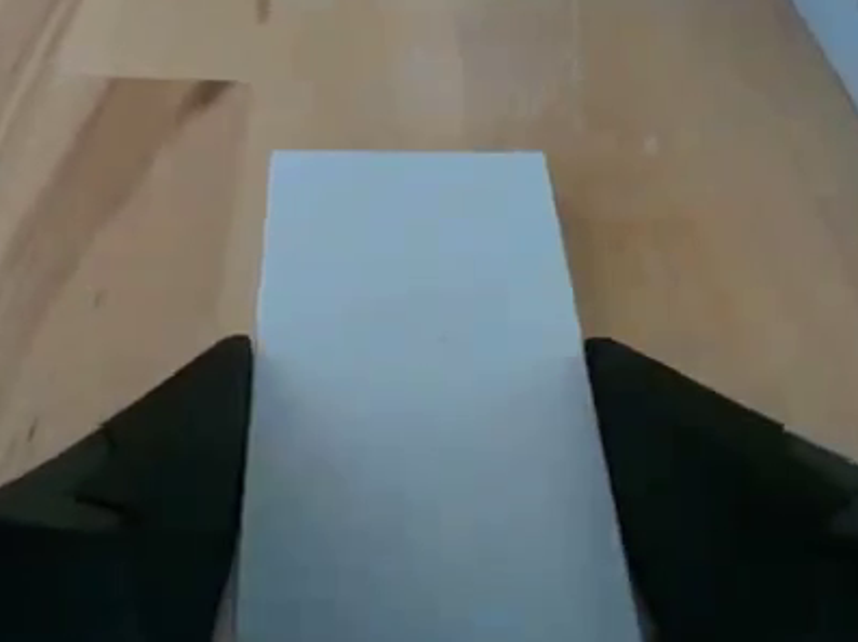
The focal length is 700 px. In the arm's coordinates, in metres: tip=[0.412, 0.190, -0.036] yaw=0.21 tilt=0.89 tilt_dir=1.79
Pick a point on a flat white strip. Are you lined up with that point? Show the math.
Flat white strip: at (413, 349)
Spot straight below the gripper: (438, 381)
Error right in the image ≈ -0.003 m
Error up in the image ≈ 0.003 m
Image right, in the arm's axes = (cos(yaw), sin(yaw)) = (cos(0.21), sin(0.21)) = (0.978, 0.208)
Image up, in the arm's axes = (-sin(yaw), cos(yaw)) = (-0.208, 0.978)
Move = error right × image right + error up × image up = -0.003 × (0.978, 0.208) + 0.003 × (-0.208, 0.978) = (-0.004, 0.002) m
Target = tip + move = (0.412, 0.190) + (-0.004, 0.002) = (0.408, 0.192) m
Length of the move = √((-0.004)² + 0.002²) = 0.004 m
Lined up (within 0.02 m)? 0.004 < 0.02, so yes
